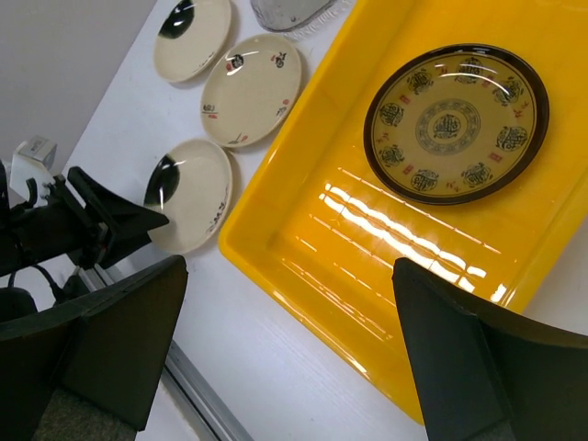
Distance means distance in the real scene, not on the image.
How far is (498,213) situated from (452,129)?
85mm

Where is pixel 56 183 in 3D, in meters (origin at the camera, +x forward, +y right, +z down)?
(0.386, -0.266, -0.037)

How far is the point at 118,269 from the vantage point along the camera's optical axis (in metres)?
0.512

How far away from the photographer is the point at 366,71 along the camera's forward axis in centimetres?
36.9

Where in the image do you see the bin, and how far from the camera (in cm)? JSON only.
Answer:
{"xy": [303, 275], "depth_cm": 36.6}

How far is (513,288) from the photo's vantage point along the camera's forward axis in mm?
232

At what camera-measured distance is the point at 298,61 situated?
424 mm

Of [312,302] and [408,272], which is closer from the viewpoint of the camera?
[408,272]

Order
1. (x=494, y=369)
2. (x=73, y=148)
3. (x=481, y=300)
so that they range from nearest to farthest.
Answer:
(x=494, y=369)
(x=481, y=300)
(x=73, y=148)

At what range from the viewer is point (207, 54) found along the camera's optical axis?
518 millimetres

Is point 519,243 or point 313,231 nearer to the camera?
point 519,243

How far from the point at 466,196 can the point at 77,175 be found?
0.405m

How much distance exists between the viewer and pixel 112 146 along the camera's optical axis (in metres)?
0.586

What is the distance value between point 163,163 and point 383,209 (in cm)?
31.8

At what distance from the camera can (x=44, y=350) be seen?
68 millimetres

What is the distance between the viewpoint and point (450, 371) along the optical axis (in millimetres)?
91

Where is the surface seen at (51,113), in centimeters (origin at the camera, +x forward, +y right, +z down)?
(59.4, -41.7, -17.4)

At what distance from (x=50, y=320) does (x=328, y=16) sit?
17.48 inches
